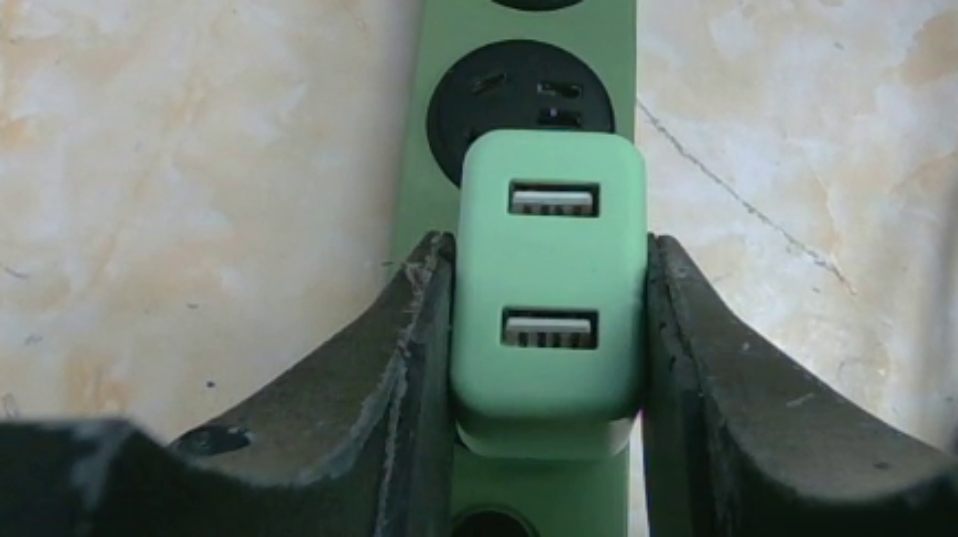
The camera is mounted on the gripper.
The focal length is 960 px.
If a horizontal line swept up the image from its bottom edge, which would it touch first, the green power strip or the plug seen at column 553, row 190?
the plug
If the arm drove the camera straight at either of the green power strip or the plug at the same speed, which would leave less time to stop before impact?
the plug
